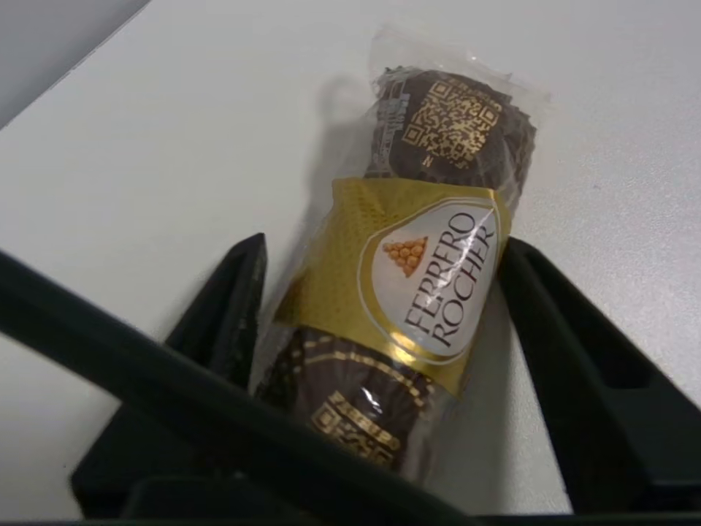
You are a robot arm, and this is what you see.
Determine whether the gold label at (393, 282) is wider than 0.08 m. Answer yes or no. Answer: No.
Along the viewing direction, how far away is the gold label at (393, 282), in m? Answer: 0.094
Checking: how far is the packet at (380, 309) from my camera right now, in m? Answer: 0.092
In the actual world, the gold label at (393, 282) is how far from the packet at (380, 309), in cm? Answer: 0.6
